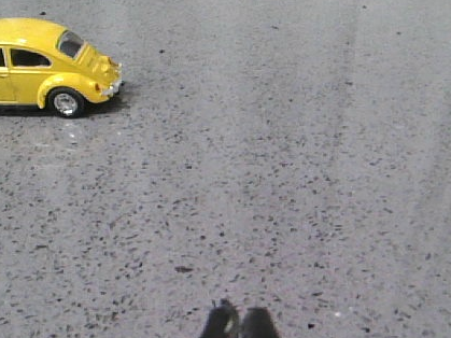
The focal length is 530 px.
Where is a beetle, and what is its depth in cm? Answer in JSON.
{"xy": [13, 67], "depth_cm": 27.0}
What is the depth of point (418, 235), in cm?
20.8
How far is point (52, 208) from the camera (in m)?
0.22
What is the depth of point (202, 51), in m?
0.36
